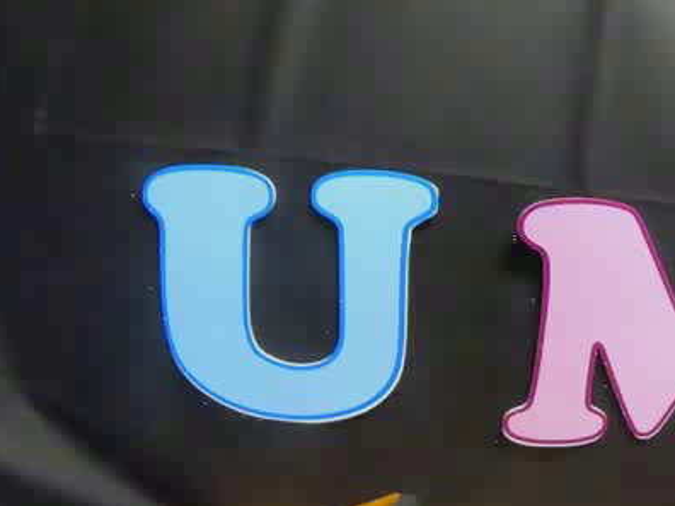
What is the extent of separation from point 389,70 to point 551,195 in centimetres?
21.8

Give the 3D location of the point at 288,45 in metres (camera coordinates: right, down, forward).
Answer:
(-0.067, -0.247, 0.551)

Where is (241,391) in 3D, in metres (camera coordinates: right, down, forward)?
(-0.116, 0.169, 0.593)

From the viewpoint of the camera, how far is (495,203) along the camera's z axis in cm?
50.8

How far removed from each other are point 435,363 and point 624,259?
22.5cm

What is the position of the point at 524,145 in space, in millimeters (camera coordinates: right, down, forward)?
(175, -119, 492)

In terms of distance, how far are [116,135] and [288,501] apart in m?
0.53

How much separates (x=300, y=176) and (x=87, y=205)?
29.0 cm

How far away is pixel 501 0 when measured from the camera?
0.49m

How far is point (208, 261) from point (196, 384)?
159mm

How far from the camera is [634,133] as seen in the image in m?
0.46

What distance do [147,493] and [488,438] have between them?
49.4 centimetres

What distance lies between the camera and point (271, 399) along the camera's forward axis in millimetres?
583

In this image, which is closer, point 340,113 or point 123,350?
point 340,113

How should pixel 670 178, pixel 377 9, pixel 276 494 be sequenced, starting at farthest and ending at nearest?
pixel 276 494 > pixel 377 9 > pixel 670 178

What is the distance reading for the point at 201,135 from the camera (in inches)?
22.79

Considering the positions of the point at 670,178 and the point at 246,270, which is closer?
the point at 670,178

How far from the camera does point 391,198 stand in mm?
531

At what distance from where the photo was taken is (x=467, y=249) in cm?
51.9

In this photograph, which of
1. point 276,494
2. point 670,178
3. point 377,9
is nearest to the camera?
point 670,178

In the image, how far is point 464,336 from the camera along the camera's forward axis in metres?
0.53

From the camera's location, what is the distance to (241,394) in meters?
0.59

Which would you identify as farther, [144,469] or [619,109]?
[144,469]
